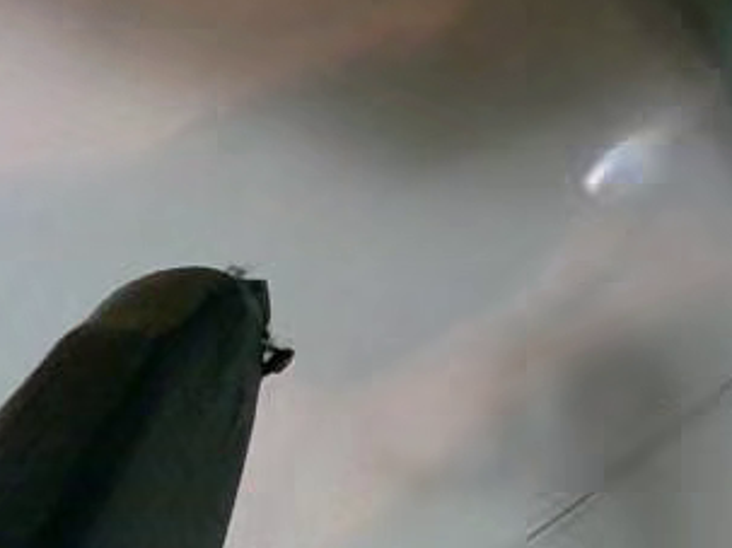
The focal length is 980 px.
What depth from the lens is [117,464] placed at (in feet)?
0.232

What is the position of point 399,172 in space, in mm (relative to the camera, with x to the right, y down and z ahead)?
(26, -77, 739)

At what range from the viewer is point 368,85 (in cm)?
75.1

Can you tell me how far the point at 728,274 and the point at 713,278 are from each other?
0.014 m

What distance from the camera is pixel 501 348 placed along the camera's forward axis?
705 mm

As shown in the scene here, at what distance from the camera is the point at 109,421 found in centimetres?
7.3

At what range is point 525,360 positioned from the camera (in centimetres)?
70.6

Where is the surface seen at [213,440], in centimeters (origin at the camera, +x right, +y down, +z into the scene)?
(-1.3, 1.4, 8.9)

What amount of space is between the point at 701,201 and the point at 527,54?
0.603ft

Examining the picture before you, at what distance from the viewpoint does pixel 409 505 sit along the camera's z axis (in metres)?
0.632

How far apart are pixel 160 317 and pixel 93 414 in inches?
0.52

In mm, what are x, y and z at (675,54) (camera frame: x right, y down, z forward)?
(255, -183, 778)

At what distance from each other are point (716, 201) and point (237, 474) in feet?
2.393

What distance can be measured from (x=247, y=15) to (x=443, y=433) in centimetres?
34.6

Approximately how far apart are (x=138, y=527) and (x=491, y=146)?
69.3 cm

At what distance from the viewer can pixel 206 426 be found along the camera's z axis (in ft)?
0.283

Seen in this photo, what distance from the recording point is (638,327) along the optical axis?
28.75 inches

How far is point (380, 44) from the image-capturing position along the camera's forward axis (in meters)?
0.755
